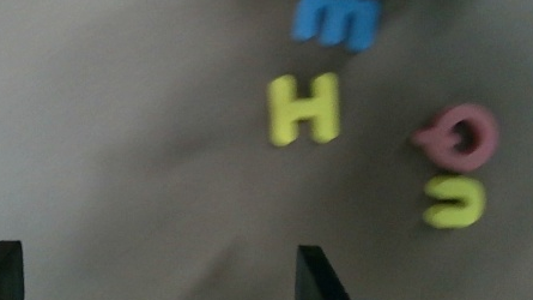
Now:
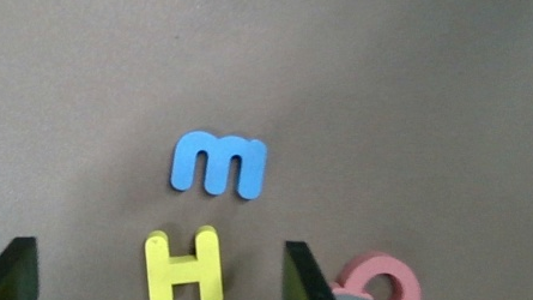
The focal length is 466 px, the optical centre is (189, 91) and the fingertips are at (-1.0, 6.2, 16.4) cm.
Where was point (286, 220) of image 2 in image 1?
[389, 69]
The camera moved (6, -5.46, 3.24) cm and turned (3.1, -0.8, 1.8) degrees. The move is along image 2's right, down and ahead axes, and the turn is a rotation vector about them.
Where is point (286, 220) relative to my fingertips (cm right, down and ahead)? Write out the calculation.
Match in image 1: (389, 69)
Lens distortion: small
Without the rotation = (389, 69) rotated by (-3.1, 0.8, -1.8) degrees = (396, 88)
Shift in y = 88 - 220 = -132 px
Pixels from centre = 88 - 91 = -3 px
Depth = (focal length * move down - pixels from centre * move ahead) / shift = (466 * (-5.46) - (-3) * 3.24) / (-132) = (-2544.36 - (-9.72)) / (-132) = -2534.64 / (-132) = 19.2 cm
Right of the camera = (x - centre x) * depth / focal length = (286 - 189) * 19.2 / 466 = 4.0 cm
Down from the camera = (y - centre y) * depth / focal length = (220 - 91) * 19.2 / 466 = 5.3 cm
From the fingertips = (right, down, depth) - fingertips = (4.0, 5.3, 19.2) - (-1.0, 6.2, 16.4) = (5.0, -0.9, 2.8) cm
Between the fingers? no
